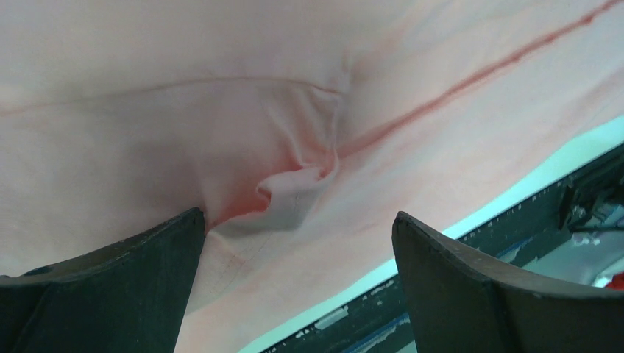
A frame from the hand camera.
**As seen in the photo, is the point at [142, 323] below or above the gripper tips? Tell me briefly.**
The point at [142, 323] appears below the gripper tips in the photo.

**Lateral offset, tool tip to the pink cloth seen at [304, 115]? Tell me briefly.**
For the pink cloth seen at [304, 115]: 0.002 meters right.

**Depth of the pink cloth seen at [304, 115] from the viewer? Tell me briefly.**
Estimated at 0.160 meters.

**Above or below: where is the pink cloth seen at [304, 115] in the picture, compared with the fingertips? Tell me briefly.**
The pink cloth seen at [304, 115] appears above the fingertips in the picture.

